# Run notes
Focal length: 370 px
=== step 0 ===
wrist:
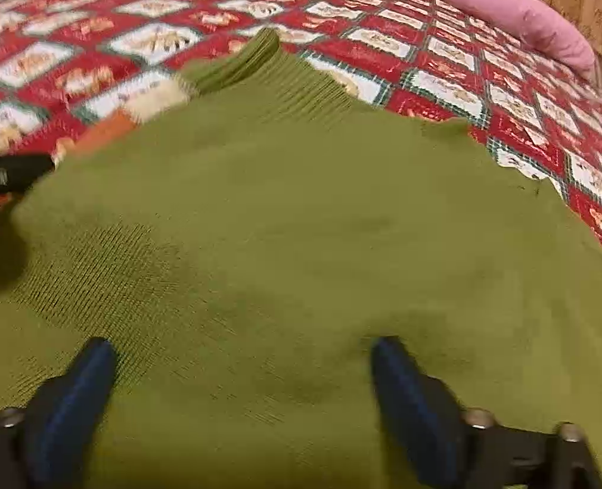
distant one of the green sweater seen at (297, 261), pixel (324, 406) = the green sweater seen at (297, 261)
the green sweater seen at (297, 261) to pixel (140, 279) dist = 0.054 m
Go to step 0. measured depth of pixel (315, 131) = 0.193 m
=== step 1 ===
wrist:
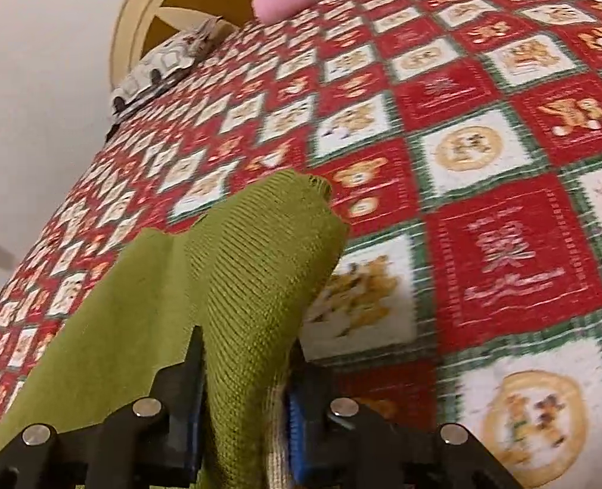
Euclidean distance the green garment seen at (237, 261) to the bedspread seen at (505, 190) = 0.180 m
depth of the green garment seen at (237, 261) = 0.099 m
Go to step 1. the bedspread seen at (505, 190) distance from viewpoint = 0.199 m
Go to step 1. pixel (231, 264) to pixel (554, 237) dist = 0.168 m
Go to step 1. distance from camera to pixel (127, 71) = 1.623 m
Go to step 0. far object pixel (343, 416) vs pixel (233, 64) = pixel (233, 64)
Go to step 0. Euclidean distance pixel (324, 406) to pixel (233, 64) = 0.193 m
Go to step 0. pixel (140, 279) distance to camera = 0.109 m
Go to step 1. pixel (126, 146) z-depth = 1.033 m
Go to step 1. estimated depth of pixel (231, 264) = 0.099 m
